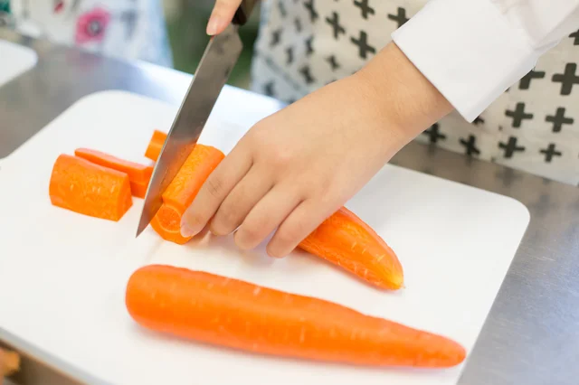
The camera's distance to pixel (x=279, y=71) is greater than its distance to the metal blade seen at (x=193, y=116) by fourteen centimetres.
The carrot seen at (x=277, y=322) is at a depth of forty-nine centimetres.
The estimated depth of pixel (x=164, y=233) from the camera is fifty-five centimetres.
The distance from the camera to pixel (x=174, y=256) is fifty-four centimetres.
